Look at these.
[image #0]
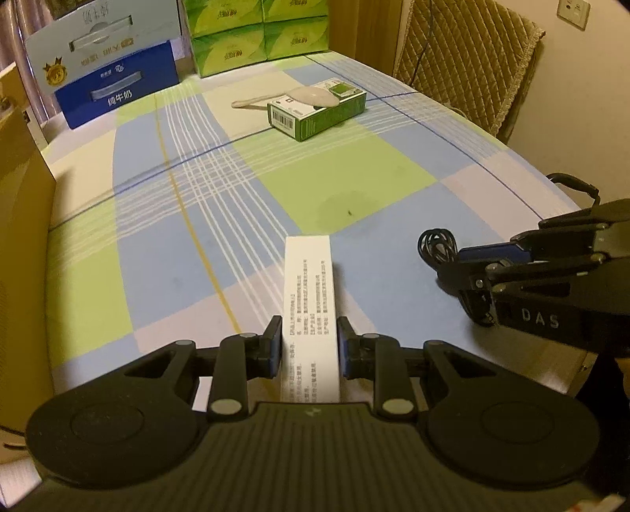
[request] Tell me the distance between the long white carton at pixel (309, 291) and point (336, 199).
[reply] 12.0 cm
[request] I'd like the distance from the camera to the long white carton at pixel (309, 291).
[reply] 14.6 cm
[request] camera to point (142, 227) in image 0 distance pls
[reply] 22.8 cm
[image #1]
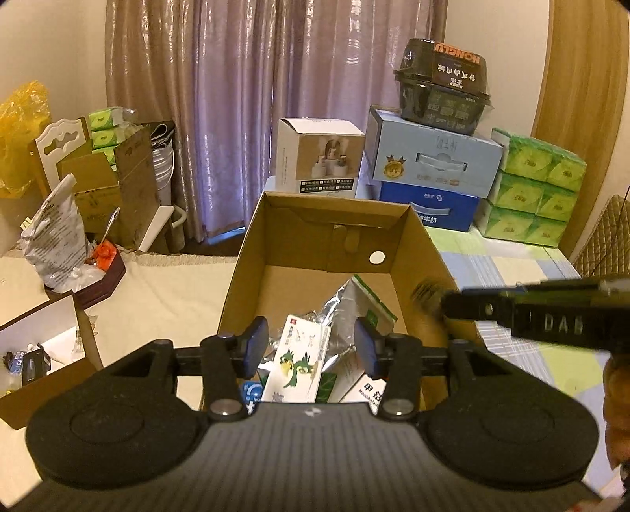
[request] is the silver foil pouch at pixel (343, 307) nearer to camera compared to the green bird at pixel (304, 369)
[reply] No
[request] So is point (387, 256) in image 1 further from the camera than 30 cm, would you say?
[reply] Yes
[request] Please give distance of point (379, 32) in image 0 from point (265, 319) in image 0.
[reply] 99.7 cm
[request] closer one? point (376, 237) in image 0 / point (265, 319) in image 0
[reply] Point (265, 319) in image 0
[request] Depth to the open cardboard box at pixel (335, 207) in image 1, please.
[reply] 39.7 cm
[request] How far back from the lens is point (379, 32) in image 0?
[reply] 76.4 cm
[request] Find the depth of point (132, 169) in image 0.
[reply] 27.9 cm
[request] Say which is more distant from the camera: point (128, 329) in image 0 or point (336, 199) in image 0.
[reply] Point (336, 199) in image 0
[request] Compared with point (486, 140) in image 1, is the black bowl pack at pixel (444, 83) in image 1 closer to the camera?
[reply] Yes
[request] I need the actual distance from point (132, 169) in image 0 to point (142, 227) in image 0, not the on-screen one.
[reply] 10.4 cm
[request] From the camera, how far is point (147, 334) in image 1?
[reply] 63.7 cm
